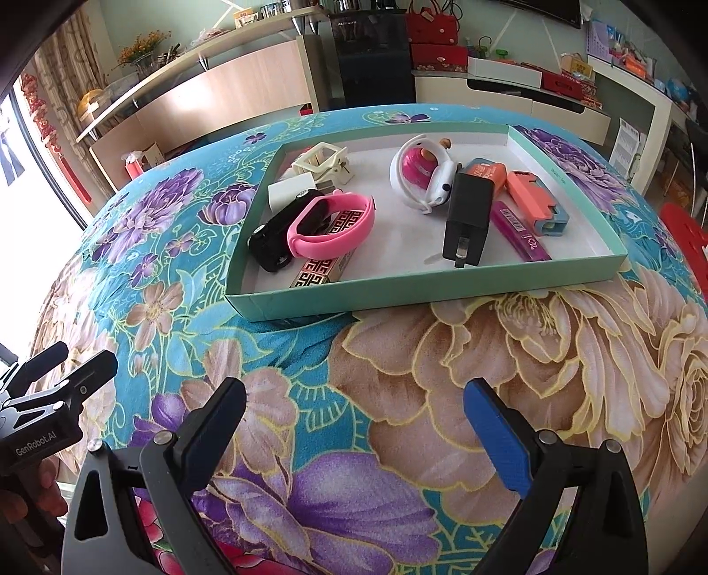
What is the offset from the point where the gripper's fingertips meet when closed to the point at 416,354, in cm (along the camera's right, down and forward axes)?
(3.4, -0.9, 1.5)

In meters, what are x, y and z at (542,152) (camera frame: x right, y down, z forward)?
(0.202, -0.161, 0.202)

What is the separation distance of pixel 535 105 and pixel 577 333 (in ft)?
5.034

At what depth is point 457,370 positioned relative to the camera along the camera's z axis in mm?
134

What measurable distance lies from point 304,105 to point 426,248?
1.565 metres

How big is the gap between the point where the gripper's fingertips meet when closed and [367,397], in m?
0.015

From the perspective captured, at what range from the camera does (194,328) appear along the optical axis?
0.178 m

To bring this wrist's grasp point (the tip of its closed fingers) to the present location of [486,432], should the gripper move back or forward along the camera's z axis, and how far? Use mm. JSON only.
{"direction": "back", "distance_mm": 45}

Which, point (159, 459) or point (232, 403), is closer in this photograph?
point (159, 459)

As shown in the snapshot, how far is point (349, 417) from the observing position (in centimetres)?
13.0

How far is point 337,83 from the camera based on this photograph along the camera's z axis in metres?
1.141

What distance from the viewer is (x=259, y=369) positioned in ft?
0.504

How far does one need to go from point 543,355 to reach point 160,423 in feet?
0.808

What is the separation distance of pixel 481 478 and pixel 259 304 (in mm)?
156

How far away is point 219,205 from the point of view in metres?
0.277

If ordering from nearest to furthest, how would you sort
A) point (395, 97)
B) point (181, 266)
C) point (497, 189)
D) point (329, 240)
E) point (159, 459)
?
point (159, 459), point (329, 240), point (497, 189), point (181, 266), point (395, 97)

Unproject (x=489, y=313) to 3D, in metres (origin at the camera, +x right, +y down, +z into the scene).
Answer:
(0.083, 0.006, 0.149)

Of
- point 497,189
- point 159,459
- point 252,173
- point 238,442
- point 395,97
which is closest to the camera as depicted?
point 159,459

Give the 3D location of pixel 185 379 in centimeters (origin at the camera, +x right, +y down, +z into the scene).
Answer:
(-11.4, 5.1, 15.4)

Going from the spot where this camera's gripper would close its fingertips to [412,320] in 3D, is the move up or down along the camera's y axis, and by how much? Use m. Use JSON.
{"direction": "up", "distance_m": 0.027}

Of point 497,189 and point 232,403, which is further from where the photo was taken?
point 497,189

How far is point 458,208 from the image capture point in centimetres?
15.0

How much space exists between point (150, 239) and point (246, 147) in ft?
0.673

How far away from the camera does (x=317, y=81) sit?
805mm

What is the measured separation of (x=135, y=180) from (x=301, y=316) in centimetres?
63.5

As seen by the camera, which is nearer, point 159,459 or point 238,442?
point 159,459

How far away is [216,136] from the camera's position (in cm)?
140.6
